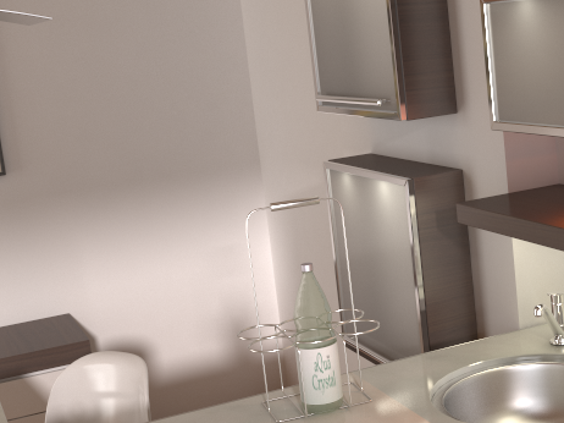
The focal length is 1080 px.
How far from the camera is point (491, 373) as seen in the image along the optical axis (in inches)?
97.9

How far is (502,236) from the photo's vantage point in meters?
2.71

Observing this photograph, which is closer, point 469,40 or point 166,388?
point 469,40

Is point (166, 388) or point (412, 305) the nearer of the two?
point (412, 305)

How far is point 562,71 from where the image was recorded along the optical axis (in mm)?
2070

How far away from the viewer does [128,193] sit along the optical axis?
15.8 ft

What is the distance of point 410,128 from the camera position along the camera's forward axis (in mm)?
3110

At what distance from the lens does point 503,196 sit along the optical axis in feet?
8.58

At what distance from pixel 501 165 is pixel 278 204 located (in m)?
0.67

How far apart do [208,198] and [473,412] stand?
2.65 meters

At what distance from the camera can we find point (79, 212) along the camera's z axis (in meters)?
4.75

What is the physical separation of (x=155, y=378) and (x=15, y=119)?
130 cm

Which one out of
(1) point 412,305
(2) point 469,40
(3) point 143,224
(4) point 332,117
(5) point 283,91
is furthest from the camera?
(3) point 143,224

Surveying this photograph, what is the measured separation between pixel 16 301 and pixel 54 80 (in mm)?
947

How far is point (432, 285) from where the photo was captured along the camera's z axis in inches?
113

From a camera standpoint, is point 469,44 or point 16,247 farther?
point 16,247

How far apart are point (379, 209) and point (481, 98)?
489 mm

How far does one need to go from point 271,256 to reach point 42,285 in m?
1.03

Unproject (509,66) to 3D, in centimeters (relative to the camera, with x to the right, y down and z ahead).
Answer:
(48, -31, 225)

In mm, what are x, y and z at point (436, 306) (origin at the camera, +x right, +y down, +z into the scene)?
(413, 253, 2875)

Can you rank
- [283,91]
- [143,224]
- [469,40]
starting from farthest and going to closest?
[143,224] → [283,91] → [469,40]

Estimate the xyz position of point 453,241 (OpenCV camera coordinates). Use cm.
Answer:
(46, 8, 287)

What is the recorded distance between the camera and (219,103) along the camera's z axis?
4902 millimetres
